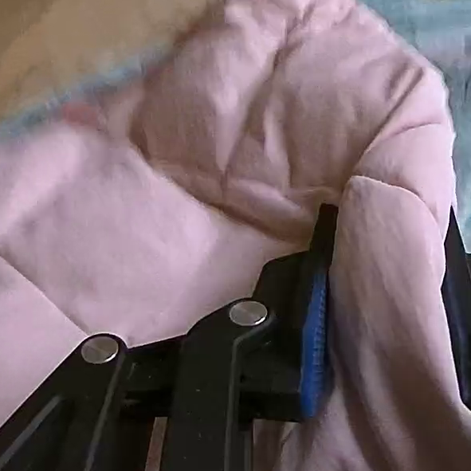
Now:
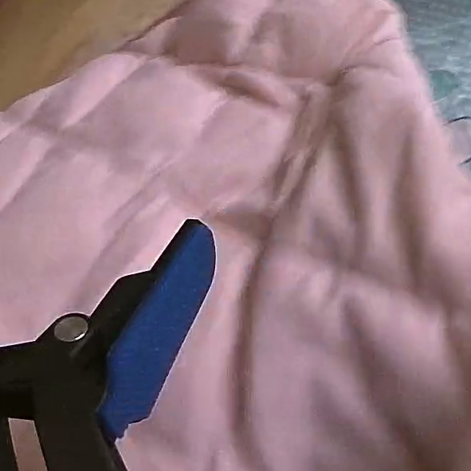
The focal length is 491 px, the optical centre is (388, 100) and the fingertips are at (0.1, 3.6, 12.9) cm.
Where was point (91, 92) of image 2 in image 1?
[33, 183]
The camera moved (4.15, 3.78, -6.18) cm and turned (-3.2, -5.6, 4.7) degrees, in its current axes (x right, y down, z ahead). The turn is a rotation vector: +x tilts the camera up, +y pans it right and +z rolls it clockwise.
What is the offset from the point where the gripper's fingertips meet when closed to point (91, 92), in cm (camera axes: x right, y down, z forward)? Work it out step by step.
In image 1: (33, 183)
Lens distortion: too large to triangulate
Depth ~ 20.8 cm
Right of the camera ~ -14.5 cm
Down from the camera ~ -0.4 cm
Offset = (right, down, depth) - fingertips = (-14.5, -0.4, 20.8) - (0.1, 3.6, 12.9) = (-14.6, -4.0, 7.9) cm
Between the fingers? no
